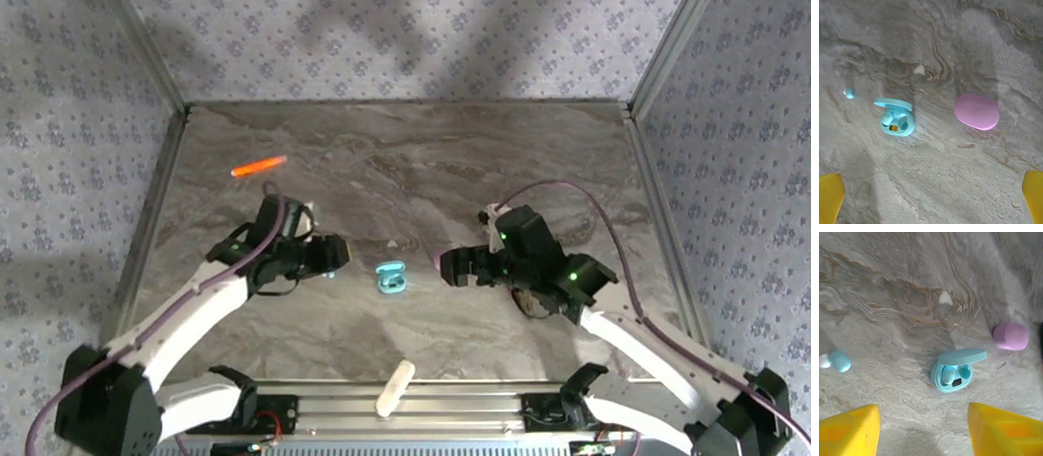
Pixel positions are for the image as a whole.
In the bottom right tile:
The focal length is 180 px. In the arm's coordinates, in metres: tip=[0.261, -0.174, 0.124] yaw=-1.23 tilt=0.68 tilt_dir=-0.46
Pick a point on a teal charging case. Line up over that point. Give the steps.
Teal charging case: at (954, 374)
Spot straight below the gripper: (868, 379)
Error right in the image ≈ 0.094 m
Error up in the image ≈ 0.001 m
Image right, in the arm's axes = (cos(yaw), sin(yaw)) = (cos(-1.23), sin(-1.23)) = (0.334, -0.942)
Image up, in the arm's axes = (-sin(yaw), cos(yaw)) = (0.942, 0.334)
Move = error right × image right + error up × image up = 0.094 × (0.334, -0.942) + 0.001 × (0.942, 0.334) = (0.032, -0.088) m
New position = tip + move = (0.261, -0.174) + (0.032, -0.088) = (0.293, -0.262) m
Length of the move = √(0.032² + (-0.088)²) = 0.094 m
Already lined up (within 0.02 m)? 0.094 ≥ 0.02, so no
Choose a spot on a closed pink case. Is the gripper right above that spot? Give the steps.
Closed pink case: at (1010, 336)
Spot straight below the gripper: (868, 379)
Error right in the image ≈ 0.196 m
Error up in the image ≈ 0.048 m
Image right, in the arm's axes = (cos(yaw), sin(yaw)) = (cos(-1.23), sin(-1.23)) = (0.334, -0.942)
Image up, in the arm's axes = (-sin(yaw), cos(yaw)) = (0.942, 0.334)
Move = error right × image right + error up × image up = 0.196 × (0.334, -0.942) + 0.048 × (0.942, 0.334) = (0.111, -0.169) m
New position = tip + move = (0.261, -0.174) + (0.111, -0.169) = (0.372, -0.343) m
Length of the move = √(0.111² + (-0.169)²) = 0.202 m
Lined up (within 0.02 m)? 0.202 ≥ 0.02, so no
